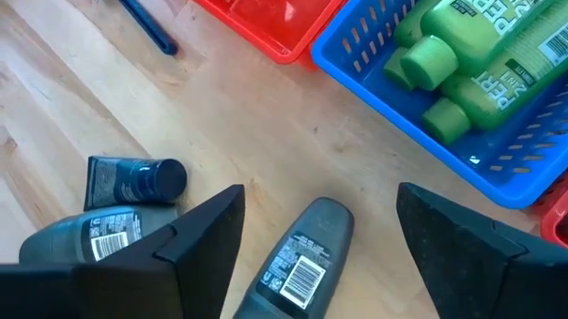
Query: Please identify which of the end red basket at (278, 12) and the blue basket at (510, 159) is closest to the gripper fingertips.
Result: blue basket
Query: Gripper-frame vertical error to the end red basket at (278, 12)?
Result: up: 2.8 inches
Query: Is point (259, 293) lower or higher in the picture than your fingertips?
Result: lower
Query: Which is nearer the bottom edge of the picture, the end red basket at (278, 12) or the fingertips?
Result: the fingertips
